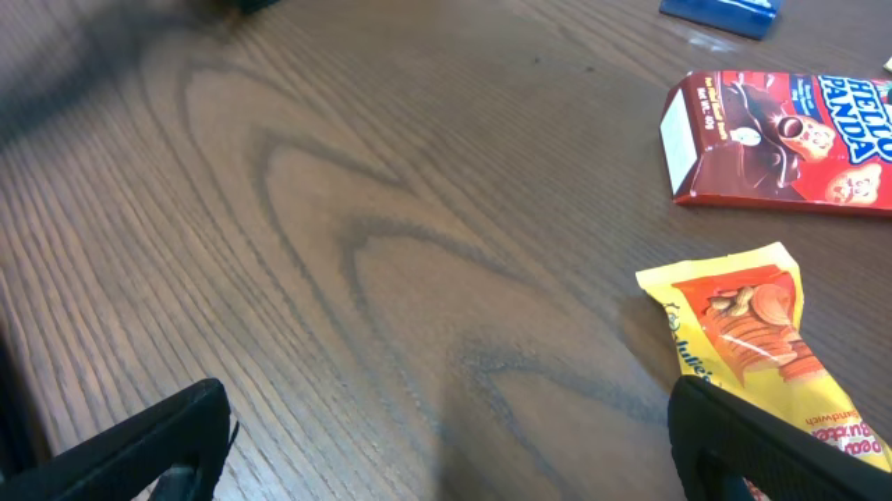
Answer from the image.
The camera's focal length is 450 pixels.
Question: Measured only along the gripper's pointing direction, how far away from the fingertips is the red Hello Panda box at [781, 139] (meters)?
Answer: around 0.143 meters

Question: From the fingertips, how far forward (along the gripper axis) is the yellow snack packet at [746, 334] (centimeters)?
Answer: around 7.4 centimeters

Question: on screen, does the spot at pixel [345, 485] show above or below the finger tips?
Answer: below

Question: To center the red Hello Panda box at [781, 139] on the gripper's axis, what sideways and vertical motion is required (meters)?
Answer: 0.159 meters right, 0.030 meters up

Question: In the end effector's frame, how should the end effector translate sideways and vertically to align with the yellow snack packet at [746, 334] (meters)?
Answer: 0.118 meters right, 0.032 meters down

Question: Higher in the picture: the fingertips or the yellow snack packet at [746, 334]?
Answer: the yellow snack packet at [746, 334]

